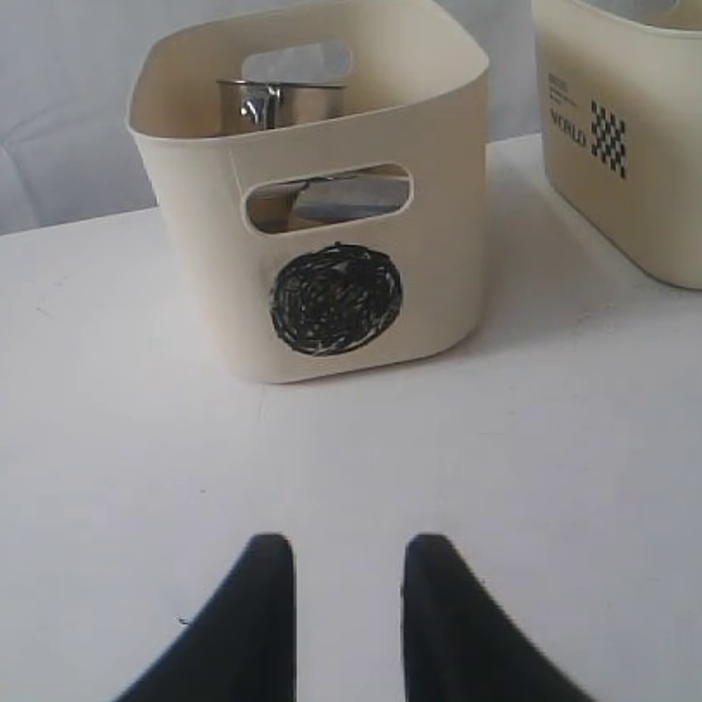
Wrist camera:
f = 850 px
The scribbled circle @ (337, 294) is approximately 7 cm in width.
